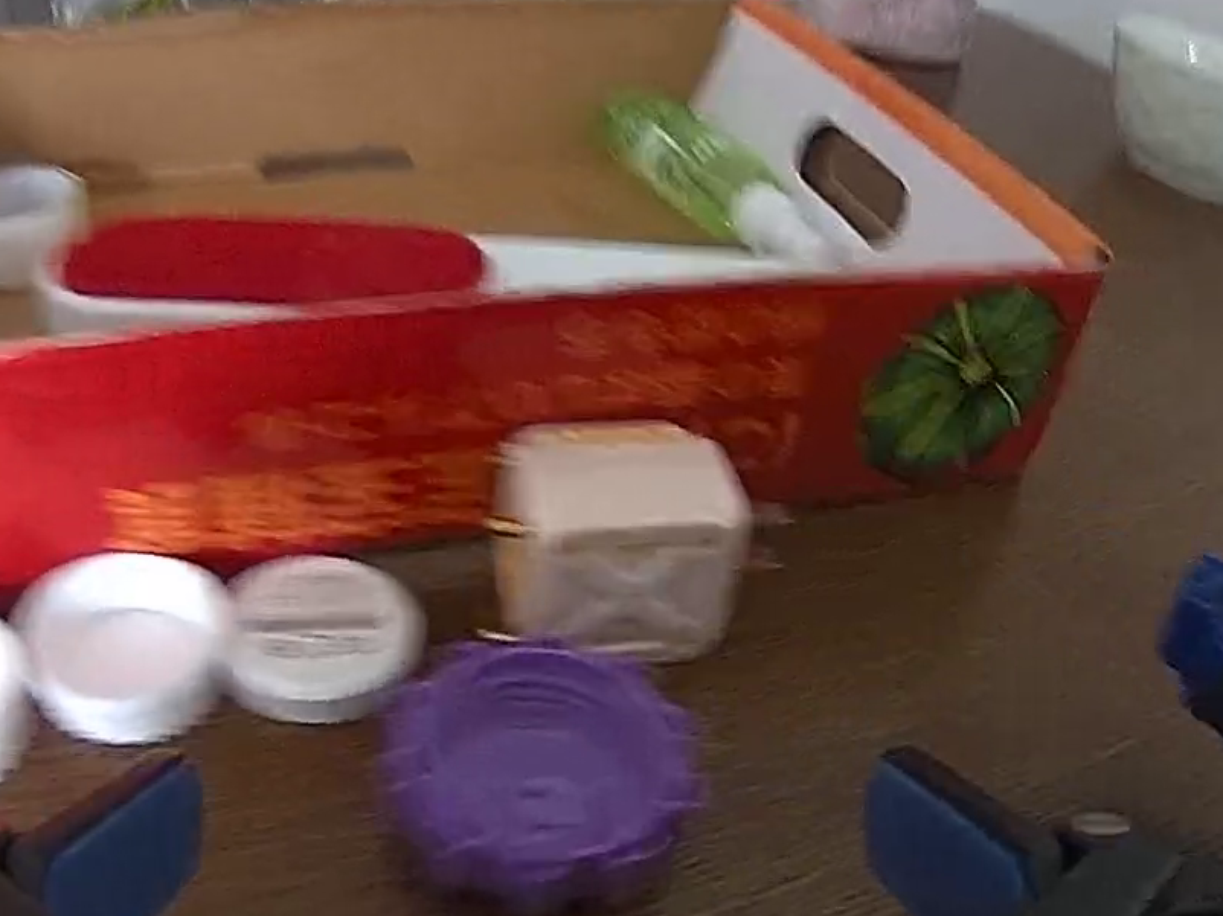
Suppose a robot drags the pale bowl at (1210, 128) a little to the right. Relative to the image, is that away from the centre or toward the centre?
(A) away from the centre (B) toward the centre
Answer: A
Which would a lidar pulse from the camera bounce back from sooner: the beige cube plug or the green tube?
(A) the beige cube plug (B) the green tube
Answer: A
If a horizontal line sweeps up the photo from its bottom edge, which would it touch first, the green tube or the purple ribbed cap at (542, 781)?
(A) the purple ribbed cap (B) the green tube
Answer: A
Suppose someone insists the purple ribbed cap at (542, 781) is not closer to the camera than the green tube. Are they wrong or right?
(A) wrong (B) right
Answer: A
